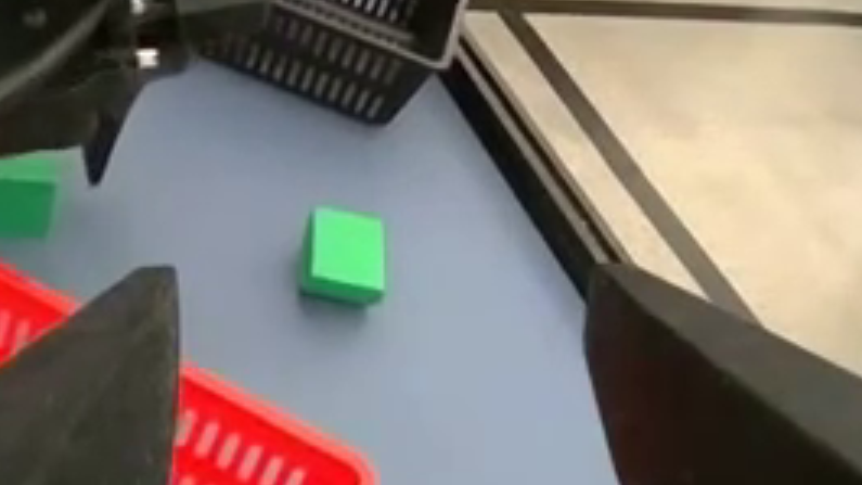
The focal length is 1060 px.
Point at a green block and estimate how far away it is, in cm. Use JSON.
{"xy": [346, 235], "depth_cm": 40.6}
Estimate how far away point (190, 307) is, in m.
0.39
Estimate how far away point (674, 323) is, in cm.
8.8
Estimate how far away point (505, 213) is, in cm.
47.6
